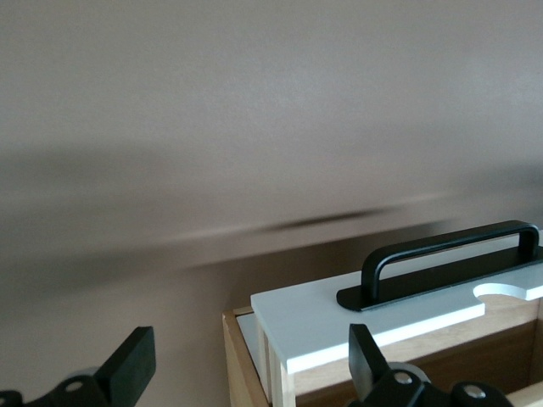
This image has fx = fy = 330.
How far does the surface at <488, 77> lie from the point of view of this shot?
(A) 26.2 cm (B) 42.1 cm
(B)

Which sits closer to the camera, the surface at <24, 282> or the surface at <323, 208>, in this frame?
(A) the surface at <24, 282> (B) the surface at <323, 208>
(A)

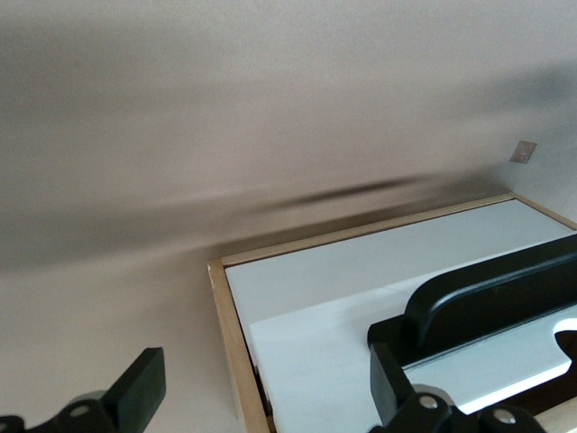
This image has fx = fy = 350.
How far does the surface at <141, 336> lie from the point of view of this shot?
(A) 31.4 cm (B) 53.7 cm
(A)

Which sits closer to the camera, the surface at <460, 143> or the surface at <80, 150>, in this frame?
(A) the surface at <460, 143> (B) the surface at <80, 150>
(B)

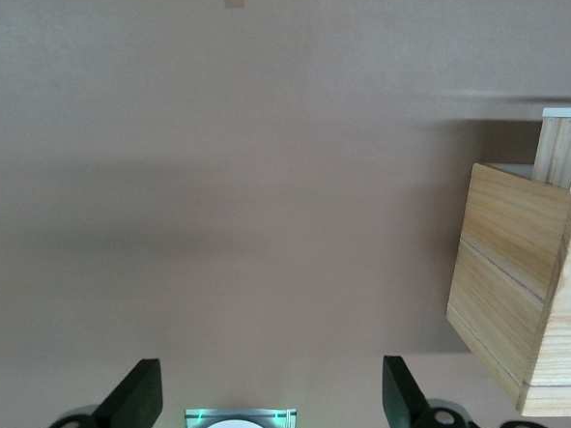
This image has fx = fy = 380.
How far does the surface at <147, 400> lie from the point of view of this shot?
(A) 39.1 cm (B) 13.7 cm (C) 27.6 cm (D) 19.5 cm
(B)

Which sits closer to the camera, the surface at <418, 371> or the surface at <129, 123>, in this frame?
(A) the surface at <129, 123> (B) the surface at <418, 371>
(A)

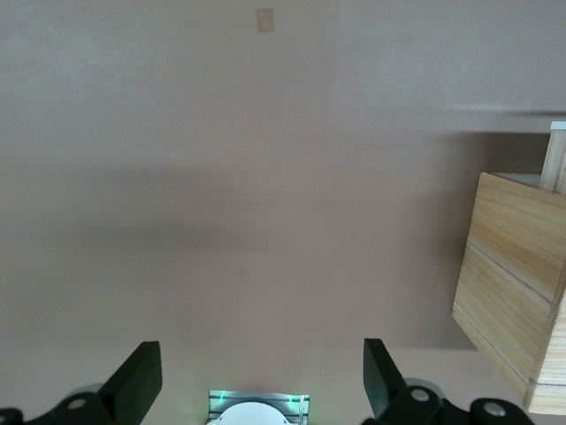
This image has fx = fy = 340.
How far does the surface at <456, 290> lie from the point of view of this shot?
(A) 58.6 cm (B) 35.7 cm
(A)

